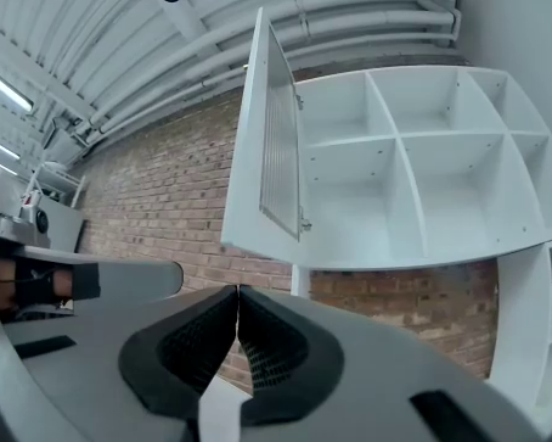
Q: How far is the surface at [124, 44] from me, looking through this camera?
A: 0.85 meters
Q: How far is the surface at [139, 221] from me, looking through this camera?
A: 1.08 meters
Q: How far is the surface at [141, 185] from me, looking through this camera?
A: 1.19 meters
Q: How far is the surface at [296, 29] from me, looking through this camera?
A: 0.78 meters
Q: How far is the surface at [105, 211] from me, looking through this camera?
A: 1.27 meters
